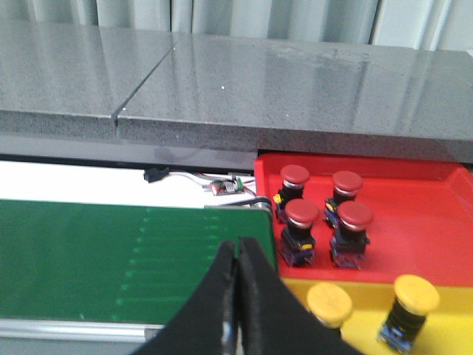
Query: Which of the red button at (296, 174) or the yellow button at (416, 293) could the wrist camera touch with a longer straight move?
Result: the red button
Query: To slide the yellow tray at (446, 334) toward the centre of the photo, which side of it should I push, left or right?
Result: right
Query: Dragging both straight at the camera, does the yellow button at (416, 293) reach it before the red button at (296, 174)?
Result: yes
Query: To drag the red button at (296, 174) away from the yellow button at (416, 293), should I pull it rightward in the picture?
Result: no
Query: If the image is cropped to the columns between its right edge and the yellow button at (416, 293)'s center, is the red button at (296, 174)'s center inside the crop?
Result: no
